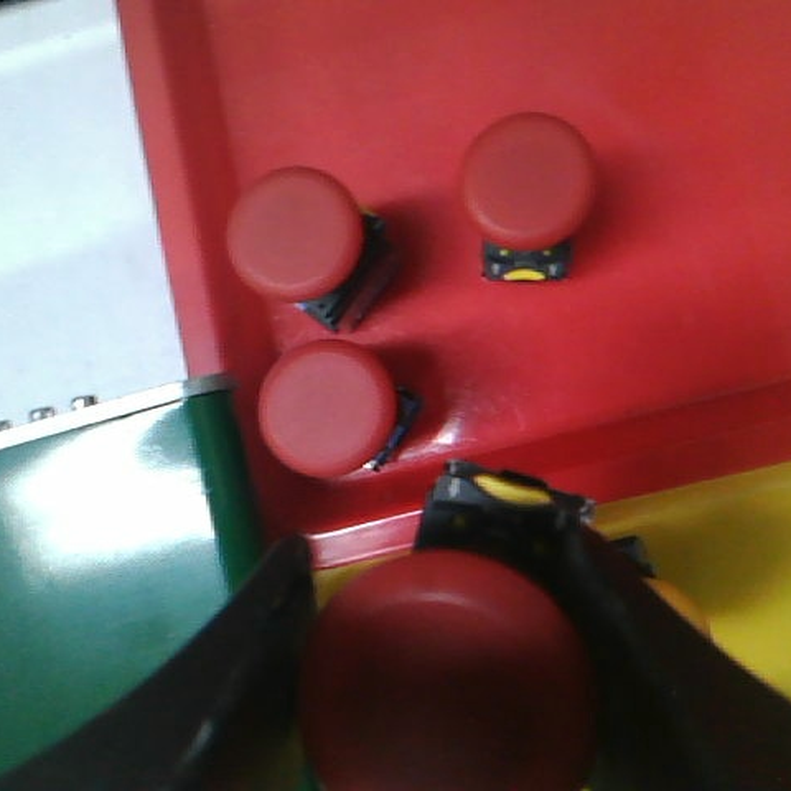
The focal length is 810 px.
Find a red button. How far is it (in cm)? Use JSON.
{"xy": [528, 173], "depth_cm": 22.5}
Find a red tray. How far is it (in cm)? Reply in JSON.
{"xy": [758, 308], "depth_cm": 28.6}
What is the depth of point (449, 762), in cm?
8.8
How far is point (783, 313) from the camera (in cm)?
28.5
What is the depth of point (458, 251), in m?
0.298
